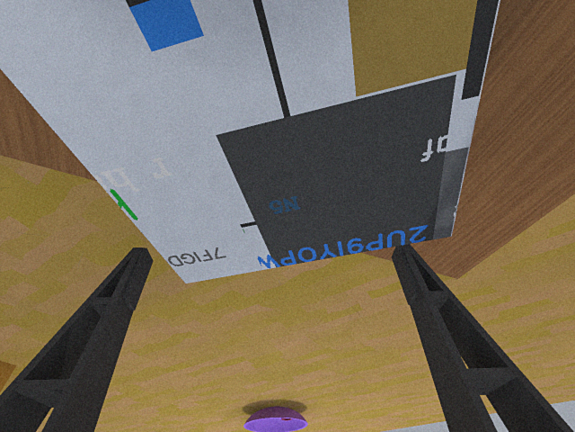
| TCP lateral offset to the box at pixel <260, 118> | 0.1 centimeters left. |
| lateral move to align with pixel <243, 336> | 2.8 centimeters left. |
| tool tip to the bowl at pixel <275, 423> | 37.1 centimeters. |
| pixel <525, 233> left-right relation to gripper | Right. |
